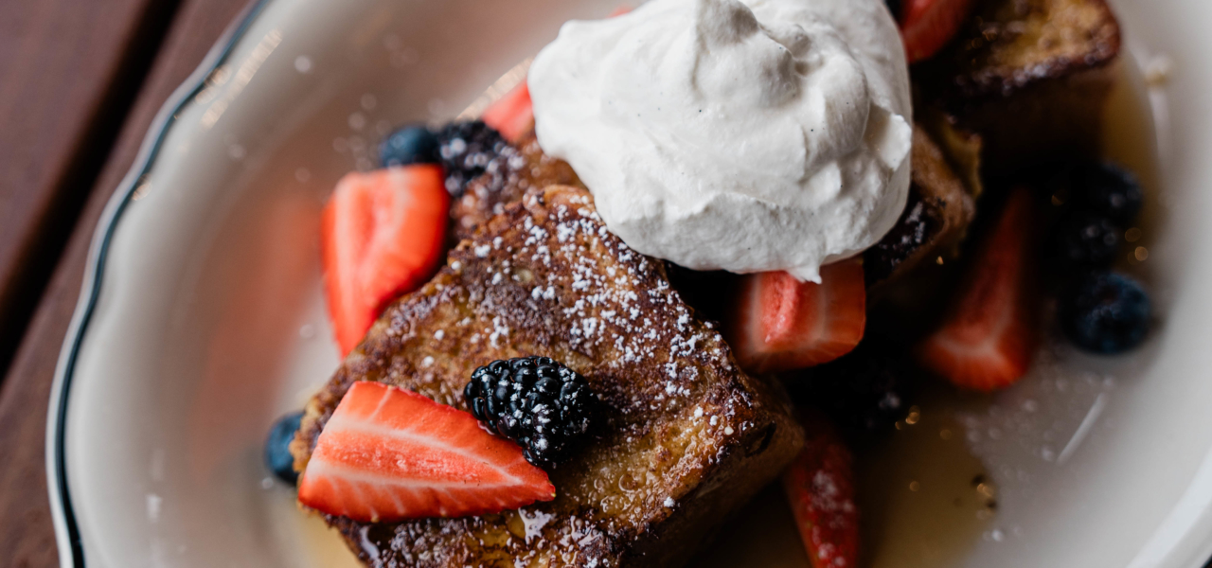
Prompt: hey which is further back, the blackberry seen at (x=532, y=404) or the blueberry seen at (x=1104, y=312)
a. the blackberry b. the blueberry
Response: b. the blueberry

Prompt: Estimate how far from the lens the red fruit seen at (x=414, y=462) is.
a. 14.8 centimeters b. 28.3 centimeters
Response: a. 14.8 centimeters

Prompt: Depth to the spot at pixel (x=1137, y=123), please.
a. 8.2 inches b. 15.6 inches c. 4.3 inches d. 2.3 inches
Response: a. 8.2 inches

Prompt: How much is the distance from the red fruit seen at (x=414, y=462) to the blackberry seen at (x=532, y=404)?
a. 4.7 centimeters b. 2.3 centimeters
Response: b. 2.3 centimeters

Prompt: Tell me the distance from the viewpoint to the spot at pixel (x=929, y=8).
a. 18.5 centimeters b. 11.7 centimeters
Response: a. 18.5 centimeters

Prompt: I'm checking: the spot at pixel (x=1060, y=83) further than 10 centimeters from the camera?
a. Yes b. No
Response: a. Yes

